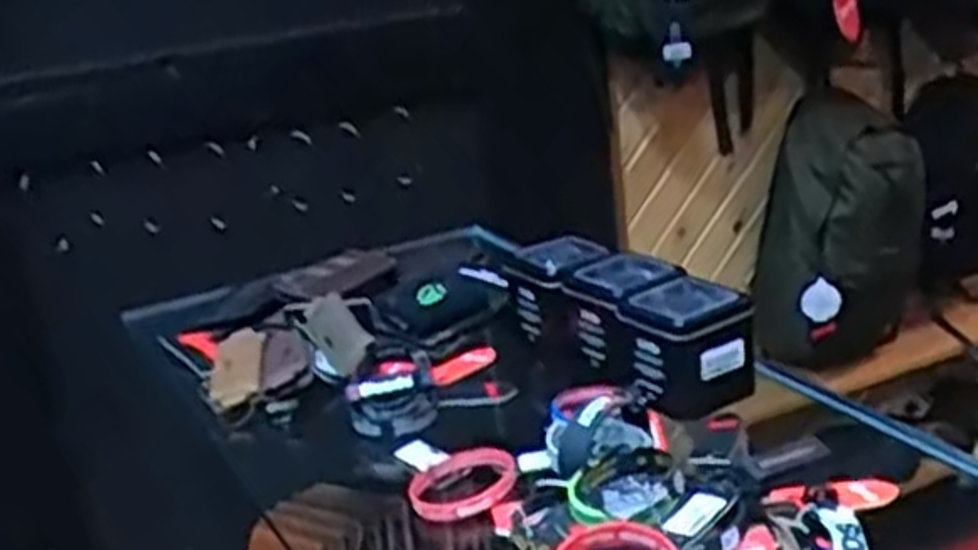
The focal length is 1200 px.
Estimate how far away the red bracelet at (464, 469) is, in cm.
78.9
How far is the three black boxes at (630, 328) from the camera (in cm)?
95.6
